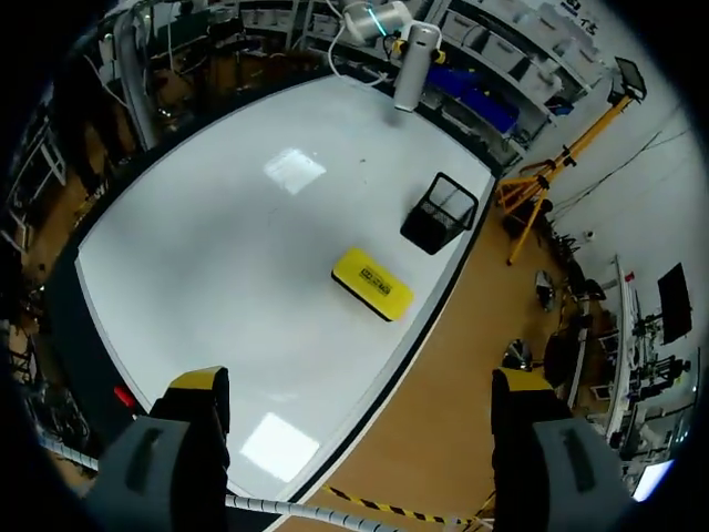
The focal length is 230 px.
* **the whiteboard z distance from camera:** 30 cm
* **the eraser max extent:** 11 cm
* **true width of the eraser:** 5 cm
